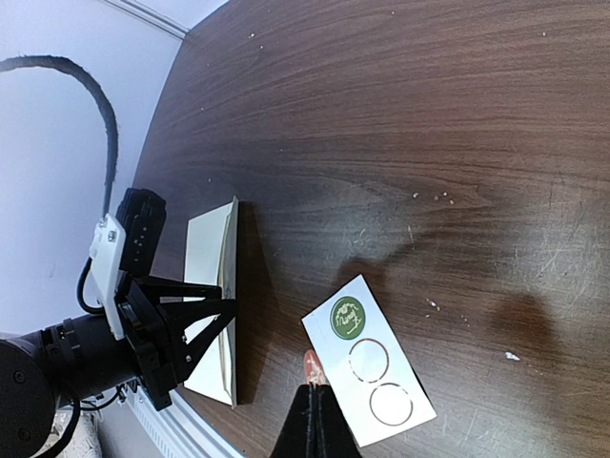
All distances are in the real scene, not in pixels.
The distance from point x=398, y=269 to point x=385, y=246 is 2.0 centimetres.
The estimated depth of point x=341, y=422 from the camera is 7.0 centimetres.
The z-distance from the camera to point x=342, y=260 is 24.6 centimetres.
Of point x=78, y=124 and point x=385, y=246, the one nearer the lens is point x=385, y=246.
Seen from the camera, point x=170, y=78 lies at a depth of 66.1 centimetres.
